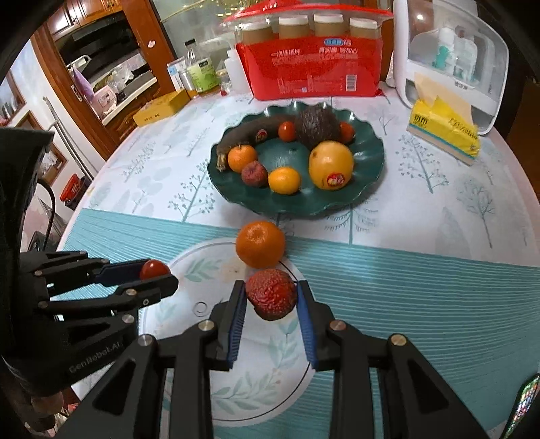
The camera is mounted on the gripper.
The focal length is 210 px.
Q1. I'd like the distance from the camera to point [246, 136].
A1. Maybe 27.2 centimeters.

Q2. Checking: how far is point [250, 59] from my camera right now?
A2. Somewhere near 28.8 centimeters.

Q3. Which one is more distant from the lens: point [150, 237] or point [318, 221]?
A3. Point [150, 237], by depth.

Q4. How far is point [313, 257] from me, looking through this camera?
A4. 19.8 centimeters from the camera.

